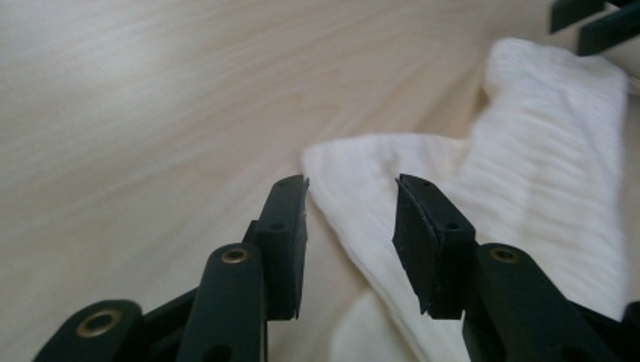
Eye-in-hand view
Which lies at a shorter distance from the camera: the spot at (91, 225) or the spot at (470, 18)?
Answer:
I'd say the spot at (91, 225).
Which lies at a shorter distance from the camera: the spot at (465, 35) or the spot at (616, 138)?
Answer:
I'd say the spot at (616, 138).
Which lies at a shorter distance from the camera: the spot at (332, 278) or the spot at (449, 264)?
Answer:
I'd say the spot at (449, 264).
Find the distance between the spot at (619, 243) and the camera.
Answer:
Its depth is about 18.0 centimetres.
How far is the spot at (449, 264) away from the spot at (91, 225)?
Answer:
Roughly 13.9 centimetres.
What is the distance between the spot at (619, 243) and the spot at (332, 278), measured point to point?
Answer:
Around 16.4 centimetres, point to point.
